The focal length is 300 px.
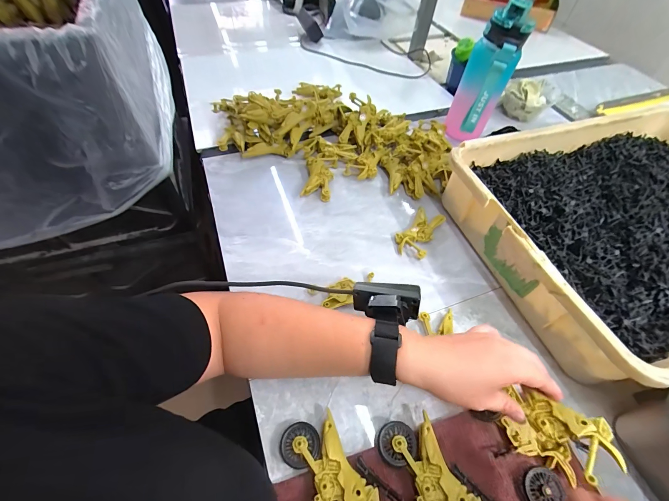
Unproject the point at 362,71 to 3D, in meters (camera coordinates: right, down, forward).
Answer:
(0.072, -0.462, 0.772)

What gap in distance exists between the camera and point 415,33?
2.568 feet

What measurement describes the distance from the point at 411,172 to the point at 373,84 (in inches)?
16.55

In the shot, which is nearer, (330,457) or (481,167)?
(330,457)

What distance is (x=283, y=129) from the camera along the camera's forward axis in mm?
523

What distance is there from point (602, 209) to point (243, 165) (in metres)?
0.579

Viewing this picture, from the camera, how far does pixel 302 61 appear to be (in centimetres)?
85.3

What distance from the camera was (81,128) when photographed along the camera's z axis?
363 mm

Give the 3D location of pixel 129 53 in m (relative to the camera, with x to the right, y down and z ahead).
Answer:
(-0.308, -0.298, 0.455)

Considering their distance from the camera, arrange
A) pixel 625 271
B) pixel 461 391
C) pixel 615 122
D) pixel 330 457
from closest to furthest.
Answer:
pixel 461 391
pixel 330 457
pixel 625 271
pixel 615 122

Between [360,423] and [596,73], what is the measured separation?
112.3 centimetres

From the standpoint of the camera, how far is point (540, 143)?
0.490 metres

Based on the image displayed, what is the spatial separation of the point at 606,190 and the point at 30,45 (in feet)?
2.454

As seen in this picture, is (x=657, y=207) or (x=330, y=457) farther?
(x=657, y=207)

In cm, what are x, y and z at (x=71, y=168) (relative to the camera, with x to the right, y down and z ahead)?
(-35.8, -11.2, 41.1)

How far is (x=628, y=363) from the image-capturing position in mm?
271

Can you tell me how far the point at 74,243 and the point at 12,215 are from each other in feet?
0.336

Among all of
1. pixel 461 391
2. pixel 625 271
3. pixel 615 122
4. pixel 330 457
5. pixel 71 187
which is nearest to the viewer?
pixel 461 391

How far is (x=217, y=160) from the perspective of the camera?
541 mm

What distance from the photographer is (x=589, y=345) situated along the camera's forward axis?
31.6 cm

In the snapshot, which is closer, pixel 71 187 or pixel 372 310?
pixel 372 310

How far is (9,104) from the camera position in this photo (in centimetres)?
33.2

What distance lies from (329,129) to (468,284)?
0.392m
